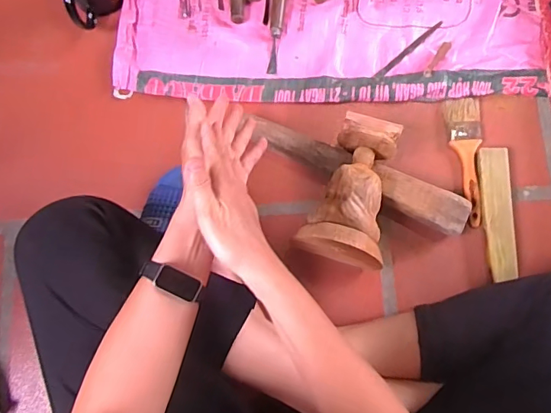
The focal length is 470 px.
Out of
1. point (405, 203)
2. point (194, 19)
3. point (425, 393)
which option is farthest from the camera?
point (194, 19)

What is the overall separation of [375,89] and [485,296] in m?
0.32

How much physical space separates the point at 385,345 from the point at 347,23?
1.529 ft

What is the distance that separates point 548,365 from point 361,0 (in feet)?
1.81

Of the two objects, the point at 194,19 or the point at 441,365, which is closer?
the point at 441,365

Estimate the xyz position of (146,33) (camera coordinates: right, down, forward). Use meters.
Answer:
(-0.191, -0.257, 0.705)

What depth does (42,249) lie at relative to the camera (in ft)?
1.62

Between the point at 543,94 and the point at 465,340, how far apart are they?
1.249 ft

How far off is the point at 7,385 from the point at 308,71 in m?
0.58

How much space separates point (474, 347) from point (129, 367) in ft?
1.19

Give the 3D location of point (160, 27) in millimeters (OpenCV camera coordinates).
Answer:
(-172, -268, 708)

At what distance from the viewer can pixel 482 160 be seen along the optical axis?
63.2 cm

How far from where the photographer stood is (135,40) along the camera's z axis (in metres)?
0.70

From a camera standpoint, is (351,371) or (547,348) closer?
(351,371)

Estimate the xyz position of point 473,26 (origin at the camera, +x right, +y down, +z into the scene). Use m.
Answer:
(0.294, -0.267, 0.681)

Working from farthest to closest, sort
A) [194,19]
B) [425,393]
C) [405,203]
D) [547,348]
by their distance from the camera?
[194,19]
[405,203]
[425,393]
[547,348]

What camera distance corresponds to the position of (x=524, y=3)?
68.3cm

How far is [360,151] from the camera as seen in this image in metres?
0.60

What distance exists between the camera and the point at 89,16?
2.277ft

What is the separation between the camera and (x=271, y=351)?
1.678 ft

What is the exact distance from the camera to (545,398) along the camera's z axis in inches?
17.90

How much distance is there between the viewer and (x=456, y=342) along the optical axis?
1.711ft

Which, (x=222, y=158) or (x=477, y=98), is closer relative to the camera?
(x=222, y=158)
